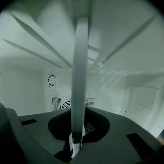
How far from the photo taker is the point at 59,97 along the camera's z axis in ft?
0.646

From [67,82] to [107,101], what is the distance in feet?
0.650

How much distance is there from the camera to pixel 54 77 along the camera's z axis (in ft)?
0.633

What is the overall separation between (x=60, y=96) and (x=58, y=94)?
0.012 m

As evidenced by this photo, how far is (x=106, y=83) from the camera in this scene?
0.644ft

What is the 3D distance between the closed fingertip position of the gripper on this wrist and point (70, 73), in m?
0.127

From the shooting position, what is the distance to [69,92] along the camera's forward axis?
7.64 inches

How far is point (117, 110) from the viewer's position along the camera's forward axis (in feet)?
0.654

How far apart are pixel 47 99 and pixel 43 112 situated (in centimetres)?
8.3

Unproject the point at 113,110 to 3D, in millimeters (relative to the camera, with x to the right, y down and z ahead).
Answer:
(158, 142, 200)

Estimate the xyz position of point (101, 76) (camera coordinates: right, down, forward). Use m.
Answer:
(0.079, -0.024, 0.193)

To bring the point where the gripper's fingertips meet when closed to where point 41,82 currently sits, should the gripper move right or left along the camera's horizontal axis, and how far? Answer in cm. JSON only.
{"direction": "left", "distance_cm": 18.1}

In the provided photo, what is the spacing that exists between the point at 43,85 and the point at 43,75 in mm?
50

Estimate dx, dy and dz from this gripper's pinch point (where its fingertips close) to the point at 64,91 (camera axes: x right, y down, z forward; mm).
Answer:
(-62, -12, 88)

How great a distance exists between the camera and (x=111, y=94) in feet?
0.650

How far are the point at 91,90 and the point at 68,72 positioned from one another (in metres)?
0.121

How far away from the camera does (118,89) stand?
19.5 cm

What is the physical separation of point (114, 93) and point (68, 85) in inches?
8.24

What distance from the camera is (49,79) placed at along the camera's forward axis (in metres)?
0.194

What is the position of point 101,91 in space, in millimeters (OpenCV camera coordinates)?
(85, 42, 199)

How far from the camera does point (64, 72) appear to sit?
0.627ft

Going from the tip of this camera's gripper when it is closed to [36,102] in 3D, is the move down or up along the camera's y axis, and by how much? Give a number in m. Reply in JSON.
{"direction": "down", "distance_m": 0.046}
